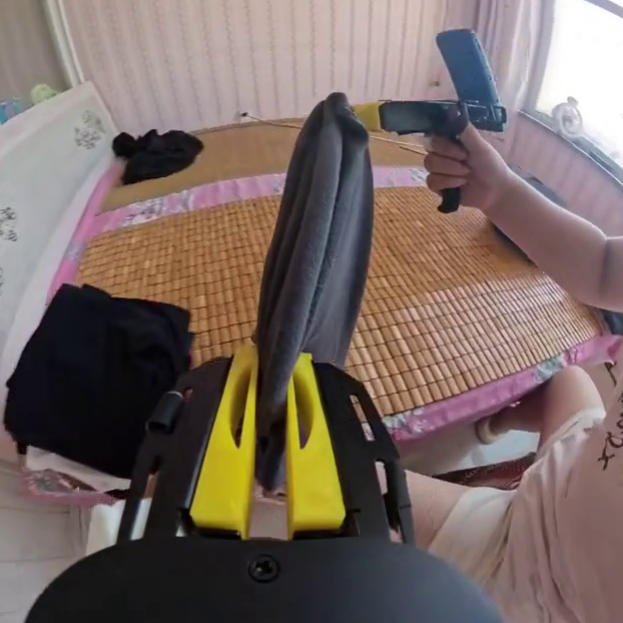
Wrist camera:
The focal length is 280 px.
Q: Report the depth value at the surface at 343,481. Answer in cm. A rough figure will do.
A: 7 cm
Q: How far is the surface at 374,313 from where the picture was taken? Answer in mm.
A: 650 mm
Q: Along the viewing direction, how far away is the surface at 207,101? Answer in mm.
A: 1316 mm
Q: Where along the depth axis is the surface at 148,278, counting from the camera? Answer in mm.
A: 616 mm
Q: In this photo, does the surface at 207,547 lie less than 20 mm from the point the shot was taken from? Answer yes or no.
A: No
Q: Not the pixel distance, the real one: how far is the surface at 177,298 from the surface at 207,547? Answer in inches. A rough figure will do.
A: 24 in
